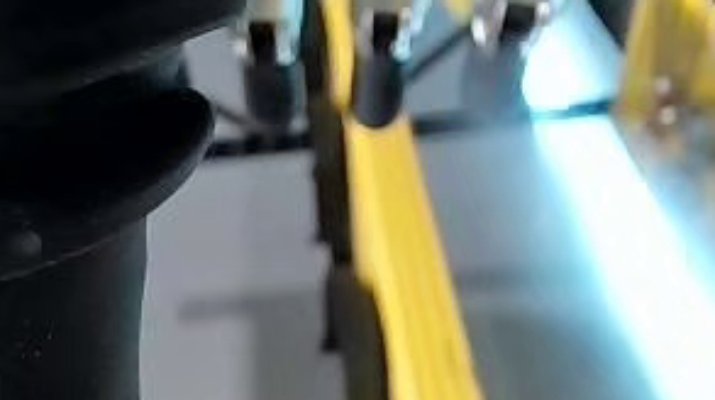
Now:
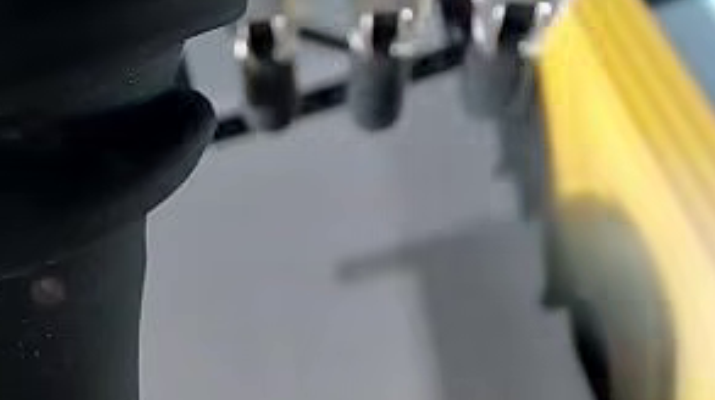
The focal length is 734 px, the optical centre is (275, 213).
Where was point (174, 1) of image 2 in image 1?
on the gripper
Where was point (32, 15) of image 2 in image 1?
on the gripper
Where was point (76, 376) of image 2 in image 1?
on the gripper
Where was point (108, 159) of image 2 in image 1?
on the gripper
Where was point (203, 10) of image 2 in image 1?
on the gripper
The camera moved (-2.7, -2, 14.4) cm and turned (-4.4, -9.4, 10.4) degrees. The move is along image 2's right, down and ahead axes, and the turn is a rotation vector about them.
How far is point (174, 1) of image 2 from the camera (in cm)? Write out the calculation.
Same point in image 1: it moves with the camera, so can't triangulate
Depth by eye: about 5.9 cm
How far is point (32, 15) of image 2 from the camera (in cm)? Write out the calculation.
Same point in image 1: it moves with the camera, so can't triangulate
Depth by eye: about 5.1 cm
